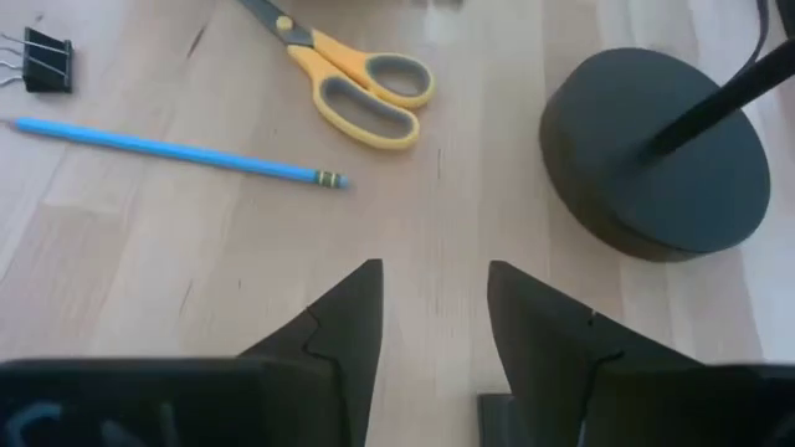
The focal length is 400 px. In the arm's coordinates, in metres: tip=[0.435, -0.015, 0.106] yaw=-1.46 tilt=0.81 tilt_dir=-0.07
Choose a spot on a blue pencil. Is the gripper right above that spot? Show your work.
Blue pencil: pixel (174, 148)
Where the gripper would land: (377, 346)
Error right in the image: about -0.117 m
Error up in the image: about 0.101 m
Image right, in the arm's axes = (cos(yaw), sin(yaw)) = (cos(-1.46), sin(-1.46)) = (0.111, -0.994)
Image up, in the arm's axes = (-sin(yaw), cos(yaw)) = (0.994, 0.111)
Move = error right * image right + error up * image up = -0.117 * (0.111, -0.994) + 0.101 * (0.994, 0.111) = (0.087, 0.128) m
New position = tip + move = (0.435, -0.015) + (0.087, 0.128) = (0.522, 0.113) m
Distance to move = sqrt(0.087^2 + 0.128^2) = 0.155 m
Lined up (within 0.02 m)? 0.155 >= 0.02, so no
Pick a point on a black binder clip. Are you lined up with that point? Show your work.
Black binder clip: pixel (45, 62)
Where the gripper would land: (377, 346)
Error right in the image: about -0.192 m
Error up in the image: about 0.144 m
Image right, in the arm's axes = (cos(yaw), sin(yaw)) = (cos(-1.46), sin(-1.46)) = (0.111, -0.994)
Image up, in the arm's axes = (-sin(yaw), cos(yaw)) = (0.994, 0.111)
Move = error right * image right + error up * image up = -0.192 * (0.111, -0.994) + 0.144 * (0.994, 0.111) = (0.122, 0.207) m
New position = tip + move = (0.435, -0.015) + (0.122, 0.207) = (0.557, 0.192) m
Distance to move = sqrt(0.122^2 + 0.207^2) = 0.240 m
Lined up (within 0.02 m)? 0.240 >= 0.02, so no
